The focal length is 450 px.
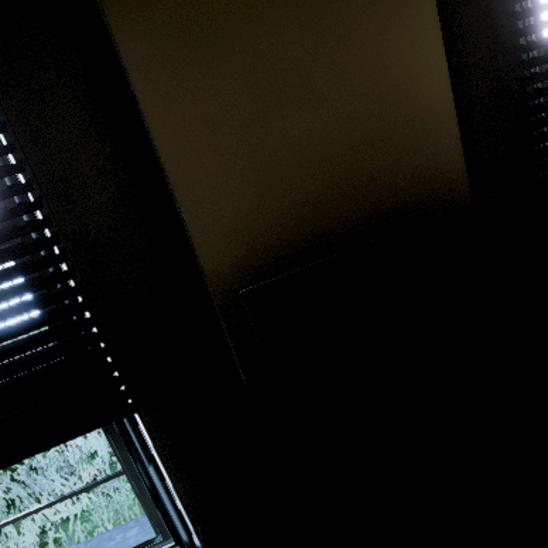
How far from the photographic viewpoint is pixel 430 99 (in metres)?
2.11

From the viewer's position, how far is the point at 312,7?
1.94 metres

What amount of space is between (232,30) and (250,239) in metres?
0.78

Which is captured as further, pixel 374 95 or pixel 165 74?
pixel 374 95

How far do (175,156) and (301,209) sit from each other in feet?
1.82

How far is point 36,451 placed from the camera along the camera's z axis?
184 centimetres

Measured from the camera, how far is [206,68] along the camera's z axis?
1.85 meters

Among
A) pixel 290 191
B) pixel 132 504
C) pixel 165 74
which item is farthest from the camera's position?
pixel 132 504

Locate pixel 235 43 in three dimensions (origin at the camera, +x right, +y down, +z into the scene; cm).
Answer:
(-15, -86, 187)

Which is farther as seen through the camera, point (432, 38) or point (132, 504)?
point (132, 504)

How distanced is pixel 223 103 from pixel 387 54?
2.42 ft

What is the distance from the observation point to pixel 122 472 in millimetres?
2039

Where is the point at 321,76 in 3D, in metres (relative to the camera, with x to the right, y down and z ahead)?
(0.20, -0.79, 1.97)

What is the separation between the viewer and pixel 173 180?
1.86 metres

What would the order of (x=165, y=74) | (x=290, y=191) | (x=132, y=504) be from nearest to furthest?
(x=165, y=74) → (x=290, y=191) → (x=132, y=504)

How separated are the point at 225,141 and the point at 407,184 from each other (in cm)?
84

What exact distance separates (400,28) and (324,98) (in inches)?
17.3

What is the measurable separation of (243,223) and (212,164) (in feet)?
0.85

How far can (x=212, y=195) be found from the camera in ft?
6.24

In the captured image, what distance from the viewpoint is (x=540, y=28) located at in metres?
2.26

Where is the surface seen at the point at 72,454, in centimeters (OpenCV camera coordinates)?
(-234, 210, 505)

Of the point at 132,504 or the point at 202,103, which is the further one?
the point at 132,504

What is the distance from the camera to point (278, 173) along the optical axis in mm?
1963
